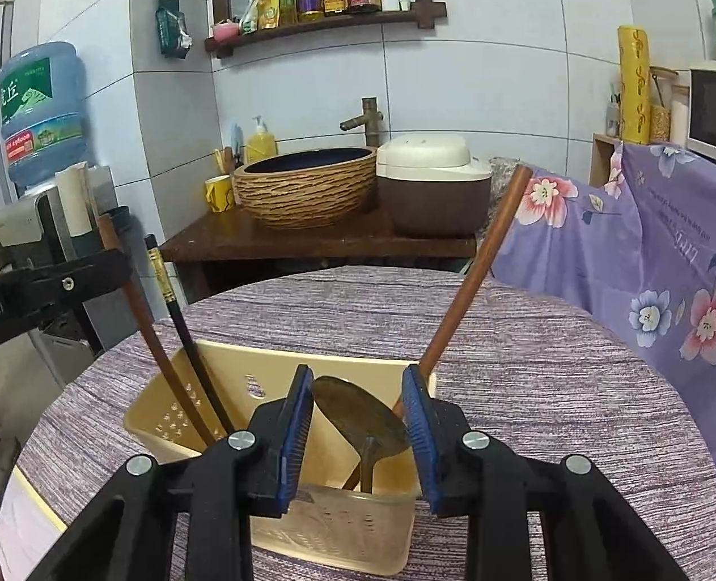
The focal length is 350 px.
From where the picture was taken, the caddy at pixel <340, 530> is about 13.5 centimeters away.
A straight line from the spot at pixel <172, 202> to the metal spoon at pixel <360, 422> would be 96.9 centimeters long.
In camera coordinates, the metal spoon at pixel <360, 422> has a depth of 11.6 centimeters.
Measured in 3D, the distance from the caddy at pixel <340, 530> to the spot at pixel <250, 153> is 109.9 centimeters.
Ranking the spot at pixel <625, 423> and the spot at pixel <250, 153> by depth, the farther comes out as the spot at pixel <250, 153>.
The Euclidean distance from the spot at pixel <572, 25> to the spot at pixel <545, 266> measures 86.1 centimeters.
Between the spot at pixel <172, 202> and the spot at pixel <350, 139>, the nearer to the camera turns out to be the spot at pixel <172, 202>.
